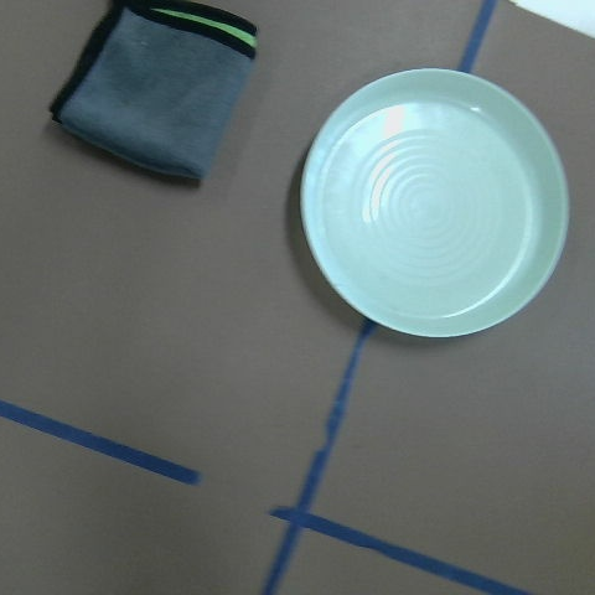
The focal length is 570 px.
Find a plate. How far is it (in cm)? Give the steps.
Location: (435, 201)
Endpoints: (301, 203), (568, 203)
Span in pixels = 568 - 301 = 267 px
Actual span ≈ 19.0 cm
Distance from the camera = focal length × actual span / span in pixels = 570 × 19.0 / 267 = 40.6 cm
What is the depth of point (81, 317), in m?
0.383
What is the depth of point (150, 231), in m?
0.391
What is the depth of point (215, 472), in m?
0.381
